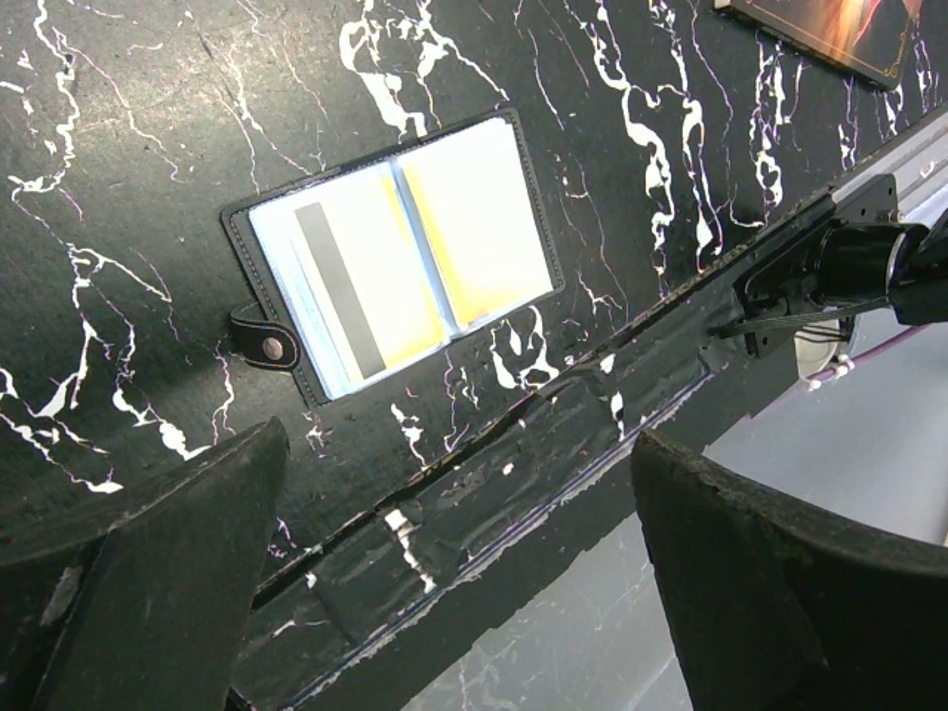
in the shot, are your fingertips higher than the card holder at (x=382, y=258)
no
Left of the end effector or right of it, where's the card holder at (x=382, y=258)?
left
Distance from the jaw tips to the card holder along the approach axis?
13.4 cm
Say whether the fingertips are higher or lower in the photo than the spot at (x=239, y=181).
lower
